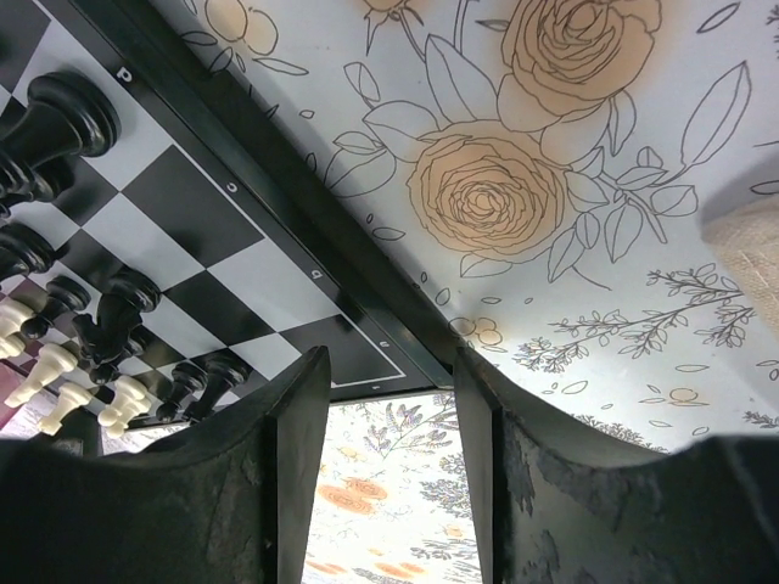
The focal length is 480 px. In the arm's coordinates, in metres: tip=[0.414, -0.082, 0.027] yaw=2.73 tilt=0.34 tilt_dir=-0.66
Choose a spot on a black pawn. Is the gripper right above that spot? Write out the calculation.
Black pawn: at (68, 297)
Where the gripper would land: (391, 353)
Gap right in the picture ≈ -0.128 m
Gap up in the picture ≈ -0.008 m, after correcting for the viewing angle (in raw pixels, the point is above the landing spot)
Picture right, in the arm's axes = (cos(yaw), sin(yaw)) = (cos(2.73), sin(2.73)) = (-0.916, 0.400)
Picture up, in the arm's axes = (-sin(yaw), cos(yaw)) = (-0.400, -0.916)
Move = gap right · picture right + gap up · picture up = -0.128 · (-0.916, 0.400) + (-0.008) · (-0.400, -0.916) = (0.120, -0.044) m
New position = tip + move = (0.414, -0.082) + (0.120, -0.044) = (0.534, -0.126) m
Length of the move = √(0.120² + (-0.044)²) = 0.128 m
Lined up (within 0.02 m)? 0.128 ≥ 0.02, so no
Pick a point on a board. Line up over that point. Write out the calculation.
Board: at (155, 207)
Where the gripper would land: (391, 353)
Gap right in the picture ≈ -0.068 m
Gap up in the picture ≈ 0.043 m
Picture right, in the arm's axes = (cos(yaw), sin(yaw)) = (cos(2.73), sin(2.73)) = (-0.916, 0.400)
Picture up, in the arm's axes = (-sin(yaw), cos(yaw)) = (-0.400, -0.916)
Move = gap right · picture right + gap up · picture up = -0.068 · (-0.916, 0.400) + 0.043 · (-0.400, -0.916) = (0.045, -0.067) m
New position = tip + move = (0.414, -0.082) + (0.045, -0.067) = (0.459, -0.149) m
Length of the move = √(0.045² + (-0.067)²) = 0.081 m
Lined up already (within 0.02 m)? 0.081 ≥ 0.02, so no
